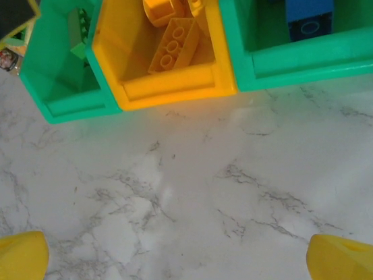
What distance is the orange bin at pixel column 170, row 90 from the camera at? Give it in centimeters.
23.4 centimeters
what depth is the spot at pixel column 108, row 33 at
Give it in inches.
9.6 inches
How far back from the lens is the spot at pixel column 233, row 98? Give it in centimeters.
24.6 centimeters
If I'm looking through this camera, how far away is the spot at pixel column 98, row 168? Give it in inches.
11.8 inches
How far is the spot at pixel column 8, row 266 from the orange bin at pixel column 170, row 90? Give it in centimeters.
18.5 centimeters
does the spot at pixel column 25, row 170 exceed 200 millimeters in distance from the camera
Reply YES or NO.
YES
